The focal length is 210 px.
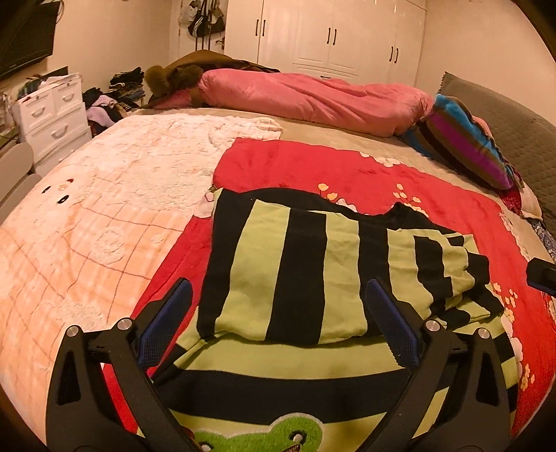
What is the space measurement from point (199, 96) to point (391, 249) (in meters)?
0.915

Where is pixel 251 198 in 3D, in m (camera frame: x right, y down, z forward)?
(-0.032, -0.028, 0.255)

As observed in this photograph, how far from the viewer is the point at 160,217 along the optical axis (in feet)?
0.892

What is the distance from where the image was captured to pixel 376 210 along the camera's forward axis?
12.82 inches

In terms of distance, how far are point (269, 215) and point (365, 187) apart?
22.5 centimetres

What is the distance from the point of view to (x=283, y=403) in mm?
117

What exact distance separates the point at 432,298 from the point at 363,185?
251mm

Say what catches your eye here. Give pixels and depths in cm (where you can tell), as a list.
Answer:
- striped pillow [466, 146]
- small green-and-black striped sweater [295, 271]: 18.8 cm
- red flowered blanket [348, 174]: 39.2 cm
- pink quilt [313, 101]: 65.5 cm
- pale pink-and-white blanket [90, 216]

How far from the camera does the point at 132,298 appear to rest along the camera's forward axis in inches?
7.02

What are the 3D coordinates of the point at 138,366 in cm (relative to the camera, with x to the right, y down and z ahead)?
(-4.2, 4.3, 4.3)

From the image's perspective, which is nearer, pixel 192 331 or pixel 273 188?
pixel 192 331

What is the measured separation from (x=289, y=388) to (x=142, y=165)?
453mm

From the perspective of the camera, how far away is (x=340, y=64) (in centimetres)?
192.2

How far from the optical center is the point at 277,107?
2.243 ft

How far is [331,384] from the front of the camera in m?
0.132

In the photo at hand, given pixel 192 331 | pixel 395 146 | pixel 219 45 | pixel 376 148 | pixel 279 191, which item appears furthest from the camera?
pixel 219 45

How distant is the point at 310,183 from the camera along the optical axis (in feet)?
1.181

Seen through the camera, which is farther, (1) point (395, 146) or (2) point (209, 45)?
(2) point (209, 45)
